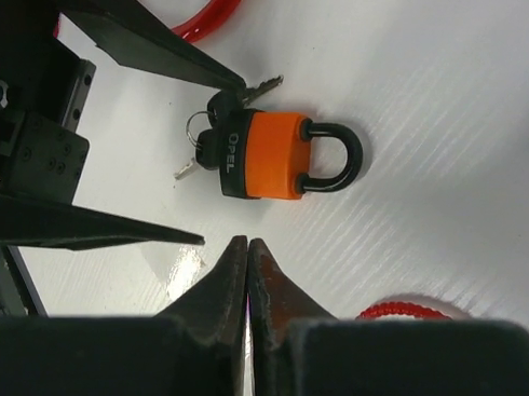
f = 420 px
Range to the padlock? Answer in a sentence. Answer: The padlock sits about 20.2 cm away.
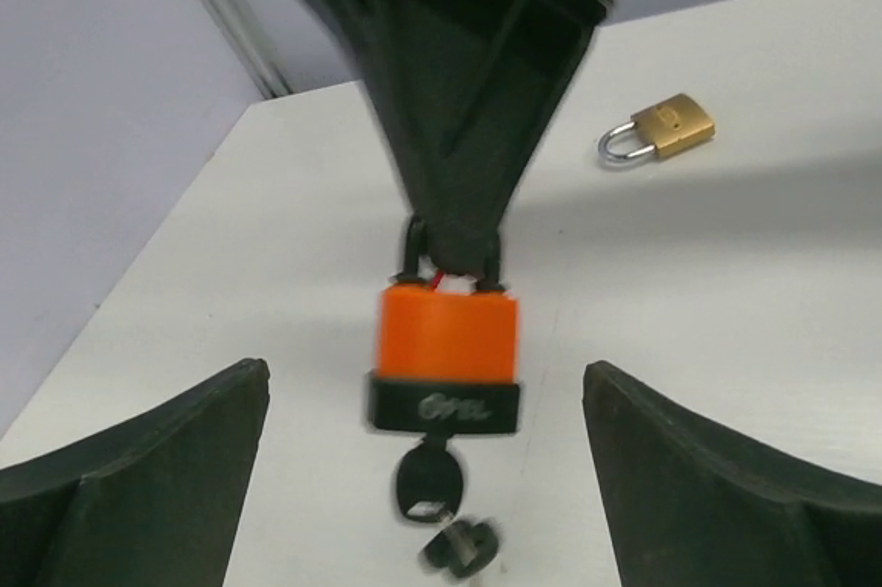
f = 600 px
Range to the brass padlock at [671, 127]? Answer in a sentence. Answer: The brass padlock at [671, 127] sits about 39.9 cm away.
